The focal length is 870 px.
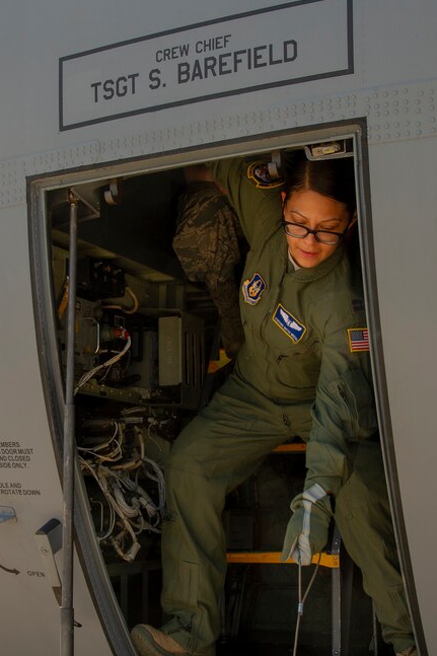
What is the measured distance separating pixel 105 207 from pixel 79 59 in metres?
0.87

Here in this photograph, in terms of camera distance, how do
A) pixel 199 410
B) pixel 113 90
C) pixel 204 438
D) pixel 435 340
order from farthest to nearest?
1. pixel 199 410
2. pixel 204 438
3. pixel 113 90
4. pixel 435 340

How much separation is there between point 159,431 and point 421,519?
174 centimetres

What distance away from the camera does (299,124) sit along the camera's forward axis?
254cm

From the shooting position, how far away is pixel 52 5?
2981 mm

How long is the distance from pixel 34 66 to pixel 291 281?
1.14 metres

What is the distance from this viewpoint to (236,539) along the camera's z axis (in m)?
4.07

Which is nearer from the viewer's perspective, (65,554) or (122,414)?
(65,554)

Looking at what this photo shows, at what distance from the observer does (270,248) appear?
3259 millimetres

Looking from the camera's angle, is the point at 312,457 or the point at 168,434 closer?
the point at 312,457

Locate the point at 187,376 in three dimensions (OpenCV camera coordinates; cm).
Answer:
(-15, 23, 413)

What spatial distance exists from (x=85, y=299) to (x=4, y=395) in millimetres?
716

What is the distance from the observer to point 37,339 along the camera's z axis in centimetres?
295

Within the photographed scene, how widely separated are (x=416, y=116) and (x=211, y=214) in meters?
1.42

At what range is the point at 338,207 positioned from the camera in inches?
120

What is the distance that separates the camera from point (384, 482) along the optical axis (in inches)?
124

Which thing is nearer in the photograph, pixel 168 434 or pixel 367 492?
pixel 367 492

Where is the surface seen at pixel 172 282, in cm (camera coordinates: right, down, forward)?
(-22, -22, 424)

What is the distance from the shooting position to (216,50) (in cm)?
268

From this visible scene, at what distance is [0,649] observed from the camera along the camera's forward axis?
10.8ft

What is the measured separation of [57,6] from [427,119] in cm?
135

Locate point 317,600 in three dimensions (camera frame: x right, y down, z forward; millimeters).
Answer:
(445, 1222, 3876)

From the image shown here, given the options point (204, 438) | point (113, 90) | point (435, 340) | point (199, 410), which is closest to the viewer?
point (435, 340)
